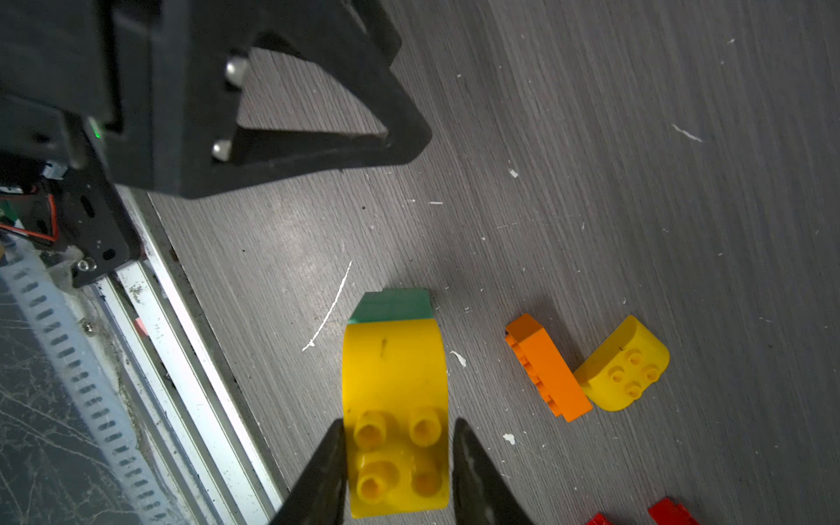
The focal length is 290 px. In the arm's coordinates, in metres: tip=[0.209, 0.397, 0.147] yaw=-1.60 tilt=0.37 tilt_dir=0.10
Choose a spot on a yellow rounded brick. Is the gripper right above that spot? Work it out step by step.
Yellow rounded brick: pixel (393, 372)
Where the gripper would land: (407, 432)
Gap right in the picture ≈ -0.004 m
Gap up in the picture ≈ 0.020 m
Picture right, in the arm's axes = (cos(yaw), sin(yaw)) = (cos(-1.60), sin(-1.60)) = (-0.029, -1.000)
Picture up, in the arm's axes = (-sin(yaw), cos(yaw)) = (1.000, -0.029)
Move = gap right × picture right + gap up × picture up = -0.004 × (-0.029, -1.000) + 0.020 × (1.000, -0.029) = (0.020, 0.003) m
New position = tip + move = (0.209, 0.397) + (0.020, 0.003) = (0.229, 0.400) m
Distance to move = √(0.020² + 0.003²) = 0.02022 m
Lined up (within 0.02 m)? 0.02022 ≥ 0.02, so no
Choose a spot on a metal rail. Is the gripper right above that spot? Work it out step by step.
Metal rail: pixel (196, 343)
Where the gripper would land: (407, 432)
Gap right in the picture ≈ -0.176 m
Gap up in the picture ≈ -0.023 m (measured in the arm's xy plane; from this camera angle, the point appears above the landing spot)
Picture right, in the arm's axes = (cos(yaw), sin(yaw)) = (cos(-1.60), sin(-1.60)) = (-0.029, -1.000)
Picture up, in the arm's axes = (-sin(yaw), cos(yaw)) = (1.000, -0.029)
Move = gap right × picture right + gap up × picture up = -0.176 × (-0.029, -1.000) + (-0.023) × (1.000, -0.029) = (-0.018, 0.177) m
New position = tip + move = (0.209, 0.397) + (-0.018, 0.177) = (0.191, 0.574) m
Distance to move = √((-0.018)² + 0.177²) = 0.178 m
Lined up (within 0.02 m)? 0.178 ≥ 0.02, so no
